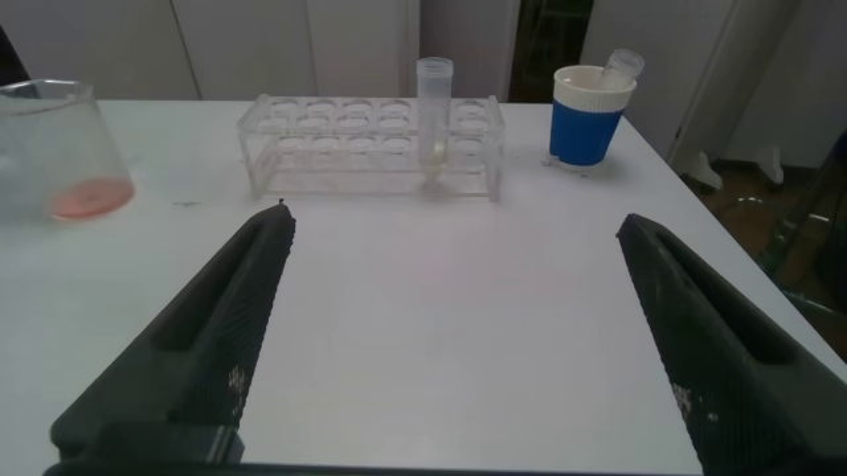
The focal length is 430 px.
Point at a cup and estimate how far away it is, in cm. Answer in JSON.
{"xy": [592, 94], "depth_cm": 39.7}
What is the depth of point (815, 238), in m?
1.416
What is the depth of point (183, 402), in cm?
6.9
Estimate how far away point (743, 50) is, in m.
1.403
